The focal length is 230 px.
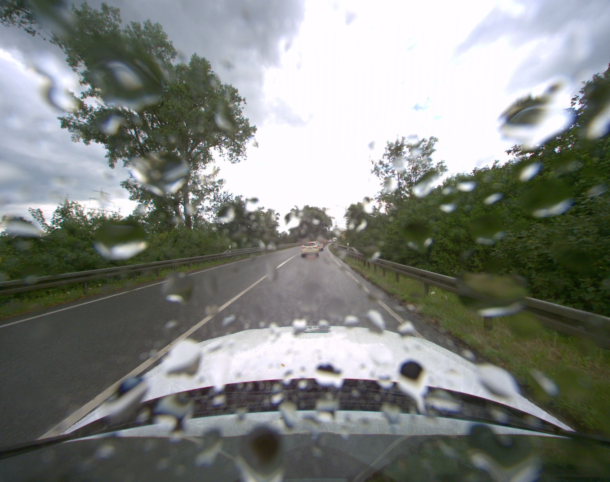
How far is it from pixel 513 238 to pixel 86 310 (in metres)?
10.6

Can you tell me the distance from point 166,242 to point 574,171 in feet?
62.7

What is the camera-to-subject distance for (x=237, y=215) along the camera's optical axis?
32.7m

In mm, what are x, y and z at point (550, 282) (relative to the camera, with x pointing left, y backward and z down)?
(-4463, -4225, 788)

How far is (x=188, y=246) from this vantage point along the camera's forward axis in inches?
660

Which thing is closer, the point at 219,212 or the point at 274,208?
the point at 219,212

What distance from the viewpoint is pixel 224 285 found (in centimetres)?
815

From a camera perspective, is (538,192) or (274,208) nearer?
(538,192)

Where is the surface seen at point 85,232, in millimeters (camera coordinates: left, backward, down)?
(8913, -9096, -265)

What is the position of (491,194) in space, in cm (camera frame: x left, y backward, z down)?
(-620, -776, -153)

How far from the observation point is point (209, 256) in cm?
1524

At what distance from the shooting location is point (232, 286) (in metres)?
7.95

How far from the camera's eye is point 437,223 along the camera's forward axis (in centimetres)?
854

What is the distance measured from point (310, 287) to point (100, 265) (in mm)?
7849

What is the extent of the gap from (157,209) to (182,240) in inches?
539

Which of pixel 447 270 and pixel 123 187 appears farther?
pixel 123 187

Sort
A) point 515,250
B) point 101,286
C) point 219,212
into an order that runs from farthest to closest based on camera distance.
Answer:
point 219,212 > point 101,286 > point 515,250

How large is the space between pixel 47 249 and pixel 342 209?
120ft

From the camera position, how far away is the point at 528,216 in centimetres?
628

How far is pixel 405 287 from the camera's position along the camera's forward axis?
640 cm

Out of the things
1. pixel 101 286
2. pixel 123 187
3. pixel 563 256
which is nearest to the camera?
pixel 563 256

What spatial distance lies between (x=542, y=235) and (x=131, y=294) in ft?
34.6

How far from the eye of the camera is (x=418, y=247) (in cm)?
958
